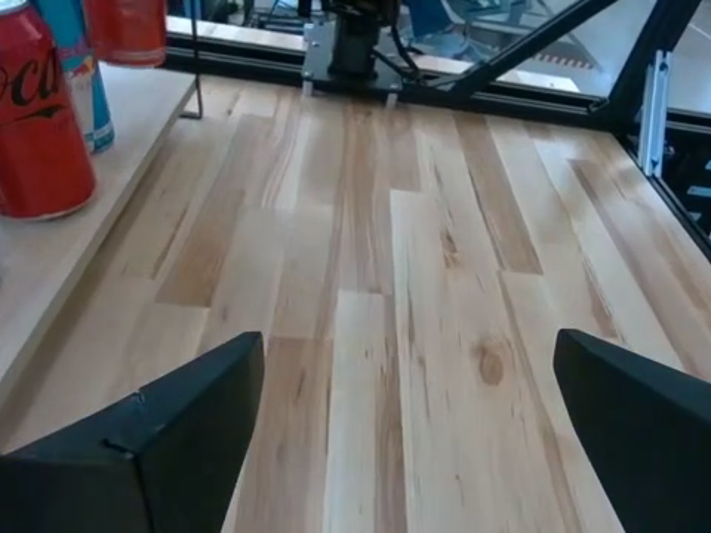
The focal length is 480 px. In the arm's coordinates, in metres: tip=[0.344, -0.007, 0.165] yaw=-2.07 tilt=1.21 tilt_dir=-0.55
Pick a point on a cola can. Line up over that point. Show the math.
Cola can: pixel (21, 110)
Spot straight below the gripper: below the image
Offset right in the image ≈ -0.194 m
Offset up in the image ≈ 0.179 m
Image right, in the arm's axes = (cos(yaw), sin(yaw)) = (cos(-2.07), sin(-2.07)) = (-0.479, -0.878)
Image up, in the arm's axes = (-sin(yaw), cos(yaw)) = (0.878, -0.479)
Move = offset right × image right + offset up × image up = -0.194 × (-0.479, -0.878) + 0.179 × (0.878, -0.479) = (0.250, 0.085) m
Goal = tip + move = (0.344, -0.007) + (0.250, 0.085) = (0.594, 0.078) m
Distance to move = √(0.250² + 0.085²) = 0.264 m
Lined up already (within 0.02 m)? 0.264 ≥ 0.02, so no
